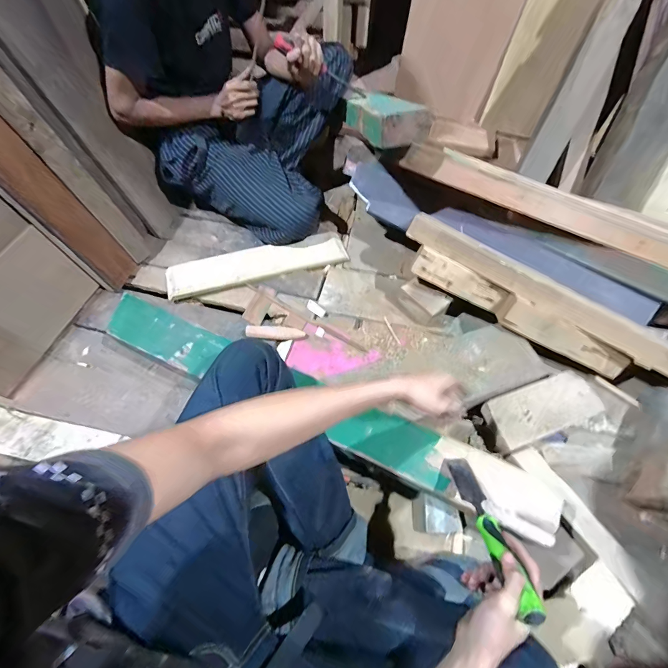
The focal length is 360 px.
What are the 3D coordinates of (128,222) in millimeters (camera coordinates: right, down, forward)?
(-574, -310, 993)

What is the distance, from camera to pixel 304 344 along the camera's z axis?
91.7 centimetres

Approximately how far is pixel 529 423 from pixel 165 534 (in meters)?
0.710

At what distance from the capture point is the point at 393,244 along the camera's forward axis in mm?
1083

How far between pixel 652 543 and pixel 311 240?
3.470ft

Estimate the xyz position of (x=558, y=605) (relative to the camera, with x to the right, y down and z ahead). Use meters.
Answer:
(0.386, 0.468, 0.609)

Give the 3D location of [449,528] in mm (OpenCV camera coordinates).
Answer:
(223, 374, 681)

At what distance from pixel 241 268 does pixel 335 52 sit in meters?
0.607

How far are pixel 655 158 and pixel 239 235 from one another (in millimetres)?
1229

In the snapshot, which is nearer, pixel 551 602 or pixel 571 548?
pixel 551 602

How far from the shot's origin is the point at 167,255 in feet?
3.442

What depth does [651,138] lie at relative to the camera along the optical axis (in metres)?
1.006

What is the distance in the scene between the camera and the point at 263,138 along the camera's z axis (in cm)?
100.5

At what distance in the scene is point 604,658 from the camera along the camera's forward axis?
1.941 feet

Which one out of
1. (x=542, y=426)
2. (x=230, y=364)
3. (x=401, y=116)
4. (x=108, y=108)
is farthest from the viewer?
(x=108, y=108)

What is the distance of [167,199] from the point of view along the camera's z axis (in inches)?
43.89

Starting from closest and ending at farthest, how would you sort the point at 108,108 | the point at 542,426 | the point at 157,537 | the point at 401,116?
the point at 157,537 → the point at 401,116 → the point at 542,426 → the point at 108,108

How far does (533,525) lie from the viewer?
0.577 meters

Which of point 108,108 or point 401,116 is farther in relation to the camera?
point 108,108

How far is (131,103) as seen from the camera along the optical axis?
34.57 inches

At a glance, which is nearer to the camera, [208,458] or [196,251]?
[208,458]

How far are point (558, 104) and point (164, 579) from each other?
4.549 feet

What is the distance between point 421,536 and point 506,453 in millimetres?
249
